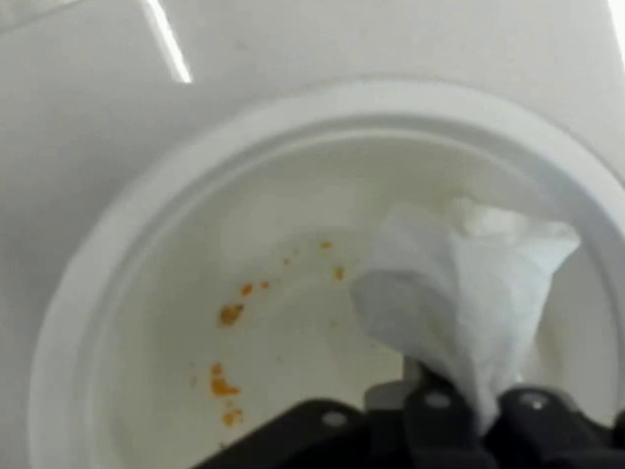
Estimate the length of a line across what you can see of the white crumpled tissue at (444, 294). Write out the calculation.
Physical size ~ 3.7 cm
Edges: (364, 260), (537, 334)
Size in pixels = sqrt((537 - 364)**2 + (334 - 260)**2) = 188 px
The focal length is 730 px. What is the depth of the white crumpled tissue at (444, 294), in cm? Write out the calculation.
Depth = focal length * physical size / size in pixels = 730 * 3.7 / 188 = 14.4 cm
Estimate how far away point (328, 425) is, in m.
0.120
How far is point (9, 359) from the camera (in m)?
0.206
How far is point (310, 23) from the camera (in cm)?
20.1
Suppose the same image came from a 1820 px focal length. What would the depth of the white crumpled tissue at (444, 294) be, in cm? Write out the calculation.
Depth = focal length * physical size / size in pixels = 1820 * 3.7 / 188 = 35.8 cm
